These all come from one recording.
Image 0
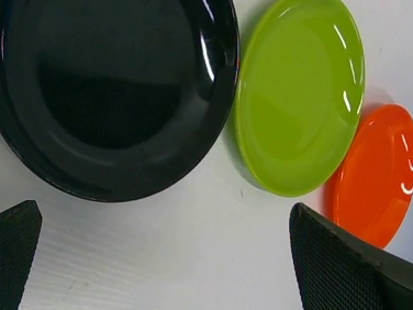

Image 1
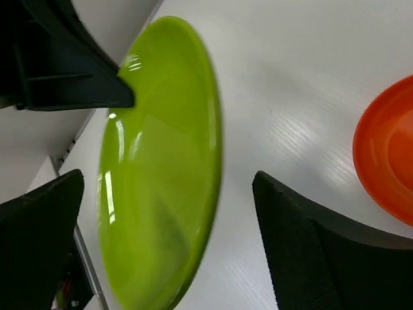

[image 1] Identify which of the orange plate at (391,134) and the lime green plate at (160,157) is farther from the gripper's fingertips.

the orange plate

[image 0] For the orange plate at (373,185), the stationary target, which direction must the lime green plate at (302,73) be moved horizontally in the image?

right

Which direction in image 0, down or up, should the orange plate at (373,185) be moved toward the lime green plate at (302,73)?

up

